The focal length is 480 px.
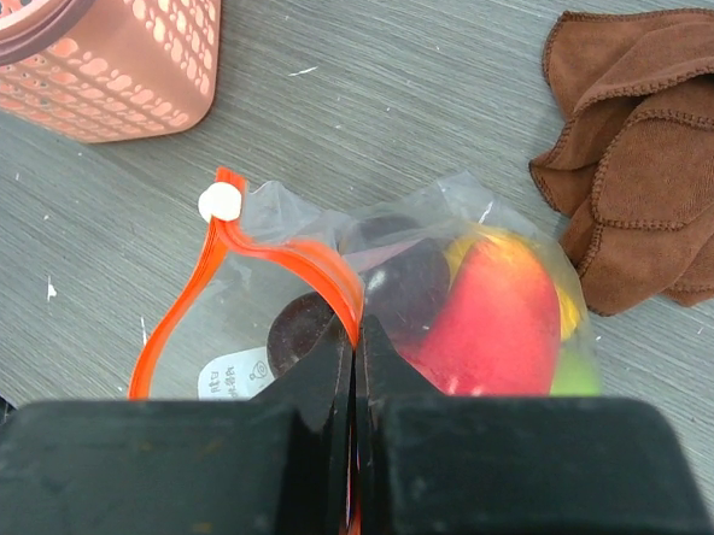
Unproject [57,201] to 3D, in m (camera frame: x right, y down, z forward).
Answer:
(-0.275, -0.060, 0.433)

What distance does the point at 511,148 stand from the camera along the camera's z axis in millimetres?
352

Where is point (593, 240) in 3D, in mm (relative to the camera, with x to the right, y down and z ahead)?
(149, -17, 295)

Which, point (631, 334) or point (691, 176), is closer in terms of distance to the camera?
point (691, 176)

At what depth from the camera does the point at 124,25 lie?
0.289 metres

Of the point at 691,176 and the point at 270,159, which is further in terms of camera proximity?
the point at 270,159

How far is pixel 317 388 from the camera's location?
0.087 meters

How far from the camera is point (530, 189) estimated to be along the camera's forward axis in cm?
34.4

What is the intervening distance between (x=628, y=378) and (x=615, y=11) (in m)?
0.271

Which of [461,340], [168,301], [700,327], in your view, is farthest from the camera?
[168,301]

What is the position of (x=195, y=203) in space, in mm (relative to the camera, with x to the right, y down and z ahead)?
(-136, -55, 402)

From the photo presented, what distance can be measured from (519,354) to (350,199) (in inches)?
7.81

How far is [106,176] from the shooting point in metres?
0.426

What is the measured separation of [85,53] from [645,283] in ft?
1.195

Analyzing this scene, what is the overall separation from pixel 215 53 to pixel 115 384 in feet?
0.954

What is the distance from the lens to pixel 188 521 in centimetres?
3.0

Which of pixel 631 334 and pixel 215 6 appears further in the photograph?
pixel 215 6

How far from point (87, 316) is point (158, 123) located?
0.176 meters

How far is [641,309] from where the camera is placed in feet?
1.034

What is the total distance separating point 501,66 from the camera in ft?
1.193

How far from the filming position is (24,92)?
316 mm

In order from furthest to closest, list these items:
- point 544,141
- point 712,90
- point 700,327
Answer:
point 544,141 > point 700,327 > point 712,90

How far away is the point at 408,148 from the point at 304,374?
30.1 cm
